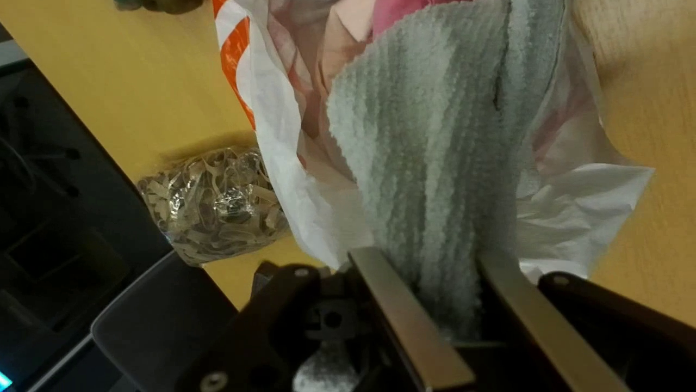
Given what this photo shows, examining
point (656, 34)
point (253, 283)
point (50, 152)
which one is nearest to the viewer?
point (656, 34)

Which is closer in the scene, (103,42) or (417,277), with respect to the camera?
(417,277)

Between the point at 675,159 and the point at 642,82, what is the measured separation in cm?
8.0

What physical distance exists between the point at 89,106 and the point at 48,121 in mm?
2353

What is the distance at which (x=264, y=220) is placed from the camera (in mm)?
511

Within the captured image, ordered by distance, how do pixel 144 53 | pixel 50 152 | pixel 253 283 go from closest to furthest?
1. pixel 144 53
2. pixel 253 283
3. pixel 50 152

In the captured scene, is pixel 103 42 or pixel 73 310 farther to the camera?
pixel 73 310

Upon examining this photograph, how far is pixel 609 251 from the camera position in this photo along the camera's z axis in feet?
1.400

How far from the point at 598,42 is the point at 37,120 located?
3.048 meters

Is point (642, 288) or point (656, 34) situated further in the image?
point (642, 288)

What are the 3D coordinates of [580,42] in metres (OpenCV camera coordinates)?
(0.185, -0.124, 0.320)

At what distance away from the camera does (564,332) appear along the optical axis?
0.284 ft

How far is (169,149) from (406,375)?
60.1 centimetres

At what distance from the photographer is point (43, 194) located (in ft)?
9.075

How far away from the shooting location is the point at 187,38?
0.478 m

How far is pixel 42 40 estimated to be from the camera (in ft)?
1.904

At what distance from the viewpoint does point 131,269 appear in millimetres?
3037

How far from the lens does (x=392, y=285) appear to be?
107mm

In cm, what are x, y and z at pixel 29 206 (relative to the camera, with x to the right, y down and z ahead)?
(-218.0, 5.4, 271.7)

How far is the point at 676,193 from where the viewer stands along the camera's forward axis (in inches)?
14.54

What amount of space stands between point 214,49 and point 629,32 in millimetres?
414

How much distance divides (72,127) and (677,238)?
9.385 ft

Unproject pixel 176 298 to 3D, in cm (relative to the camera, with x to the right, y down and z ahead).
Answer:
(-33.7, 19.5, 78.0)
